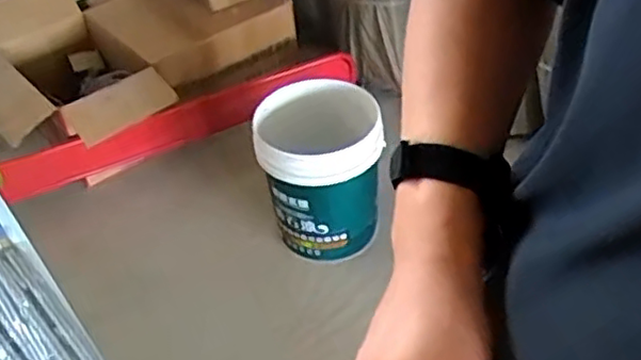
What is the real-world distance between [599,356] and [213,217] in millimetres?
1806

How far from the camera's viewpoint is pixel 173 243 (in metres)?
1.972

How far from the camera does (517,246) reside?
37.5cm

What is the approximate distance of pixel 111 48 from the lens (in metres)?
2.350

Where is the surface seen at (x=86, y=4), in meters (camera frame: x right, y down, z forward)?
(-0.783, -0.589, 2.301)

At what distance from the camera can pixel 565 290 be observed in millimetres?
321

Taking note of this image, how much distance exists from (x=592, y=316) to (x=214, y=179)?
1860 mm

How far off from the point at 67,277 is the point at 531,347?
169.8 centimetres

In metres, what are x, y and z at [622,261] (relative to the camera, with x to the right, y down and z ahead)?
(0.122, 0.033, 0.281)

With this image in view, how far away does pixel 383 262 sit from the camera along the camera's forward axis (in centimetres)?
169.5

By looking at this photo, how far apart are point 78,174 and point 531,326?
6.069 feet

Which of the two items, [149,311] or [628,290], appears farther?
[149,311]

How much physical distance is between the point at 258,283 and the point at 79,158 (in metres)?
0.629

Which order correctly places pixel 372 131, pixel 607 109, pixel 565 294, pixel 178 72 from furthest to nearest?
pixel 178 72 > pixel 372 131 > pixel 565 294 > pixel 607 109

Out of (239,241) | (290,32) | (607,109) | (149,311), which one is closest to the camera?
(607,109)

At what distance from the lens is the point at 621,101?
26.5 cm

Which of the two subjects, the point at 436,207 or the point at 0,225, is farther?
the point at 0,225

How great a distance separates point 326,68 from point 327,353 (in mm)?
1186

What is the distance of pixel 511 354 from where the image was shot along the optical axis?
1.189 feet

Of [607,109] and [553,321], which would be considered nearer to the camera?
[607,109]

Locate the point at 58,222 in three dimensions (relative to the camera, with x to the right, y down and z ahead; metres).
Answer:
(-0.732, 0.117, 1.927)

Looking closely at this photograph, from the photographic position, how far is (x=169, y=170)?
6.842 feet

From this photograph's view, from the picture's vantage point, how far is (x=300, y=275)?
1.956 metres
